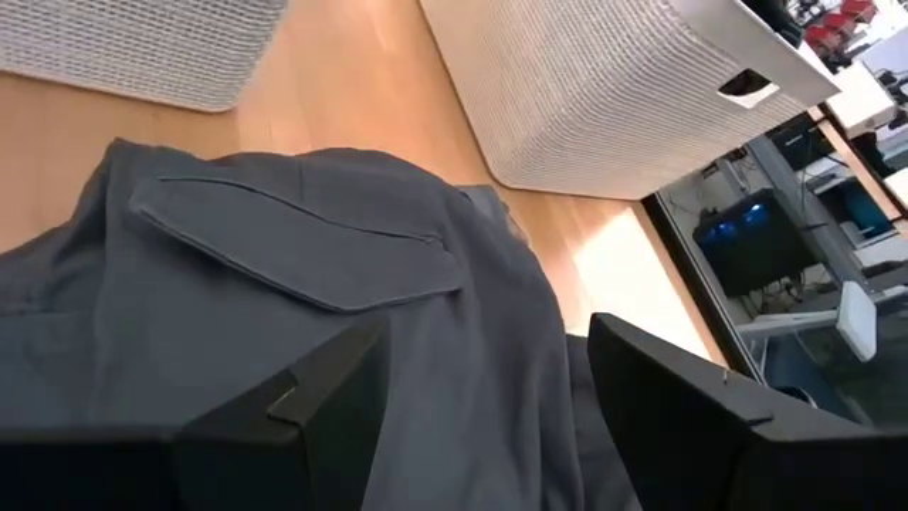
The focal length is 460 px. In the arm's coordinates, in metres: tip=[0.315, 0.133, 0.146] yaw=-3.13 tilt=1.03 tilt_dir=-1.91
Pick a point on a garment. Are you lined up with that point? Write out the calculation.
Garment: pixel (219, 260)
Where the gripper would land, going straight down: (310, 453)
Error right in the picture ≈ -0.065 m
Error up in the picture ≈ 0.048 m
Picture right, in the arm's axes = (cos(yaw), sin(yaw)) = (cos(-3.13), sin(-3.13)) = (-1.000, -0.012)
Picture up, in the arm's axes = (-sin(yaw), cos(yaw)) = (0.012, -1.000)
Move = error right × picture right + error up × picture up = -0.065 × (-1.000, -0.012) + 0.048 × (0.012, -1.000) = (0.066, -0.047) m
Goal = tip + move = (0.315, 0.133) + (0.066, -0.047) = (0.381, 0.086) m
Length of the move = √(0.066² + (-0.047)²) = 0.081 m
Lined up (within 0.02 m)? 0.081 ≥ 0.02, so no
